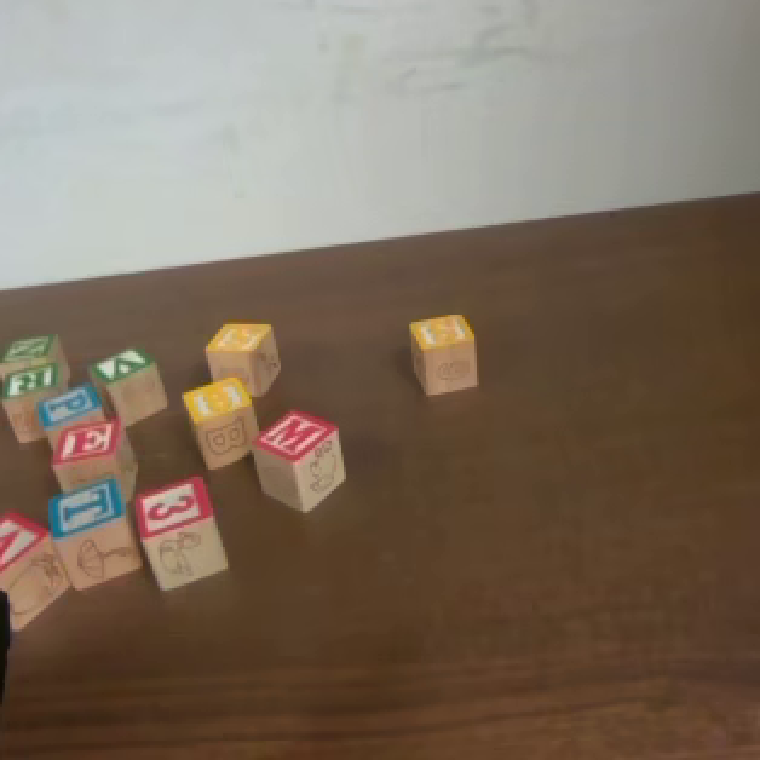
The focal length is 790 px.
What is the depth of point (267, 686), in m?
0.287
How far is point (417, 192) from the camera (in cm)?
61.7
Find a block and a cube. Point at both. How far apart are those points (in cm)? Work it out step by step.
Block: at (175, 521), depth ~ 32.6 cm
Cube: at (95, 540), depth ~ 32.9 cm
Offset across the image ~ 3.6 cm
Depth offset = 32.9 - 32.6 = 0.3 cm
Distance = sqrt(offset across the image**2 + depth offset**2) = sqrt(3.6**2 + 0.3**2) = 3.6 cm
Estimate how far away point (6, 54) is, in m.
0.549
